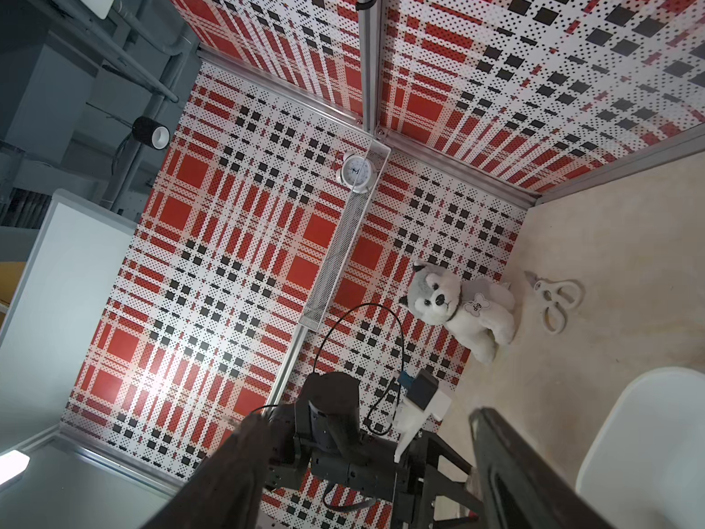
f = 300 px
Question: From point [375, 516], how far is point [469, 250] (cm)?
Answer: roughly 72.9 cm

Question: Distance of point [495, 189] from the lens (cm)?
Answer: About 78.6 cm.

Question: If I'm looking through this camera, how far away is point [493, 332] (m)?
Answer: About 0.605 m.

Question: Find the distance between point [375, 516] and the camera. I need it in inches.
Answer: It's 33.0 in away.

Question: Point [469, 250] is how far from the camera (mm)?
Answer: 810 mm from the camera.

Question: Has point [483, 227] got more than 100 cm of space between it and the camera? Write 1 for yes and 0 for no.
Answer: 0

